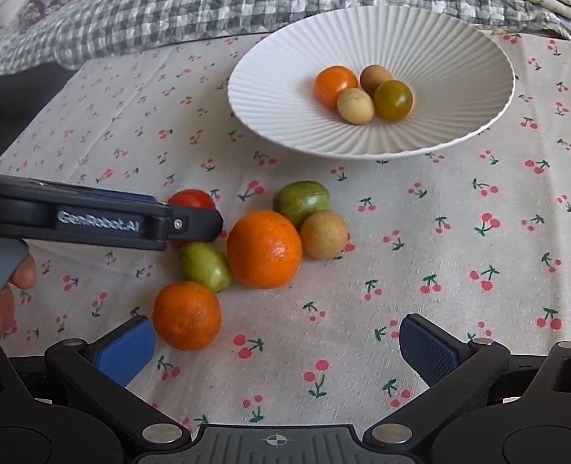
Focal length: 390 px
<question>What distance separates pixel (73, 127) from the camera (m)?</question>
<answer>0.401 m or so.</answer>
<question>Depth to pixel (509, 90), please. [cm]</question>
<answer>Looks like 21.9 cm.</answer>
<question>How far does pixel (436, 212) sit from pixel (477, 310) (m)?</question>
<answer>Roughly 0.068 m in a straight line.</answer>
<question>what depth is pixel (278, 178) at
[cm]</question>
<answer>27.1 cm.</answer>
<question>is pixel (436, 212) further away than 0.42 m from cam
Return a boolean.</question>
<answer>False</answer>
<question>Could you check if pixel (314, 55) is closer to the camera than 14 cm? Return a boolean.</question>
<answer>False</answer>
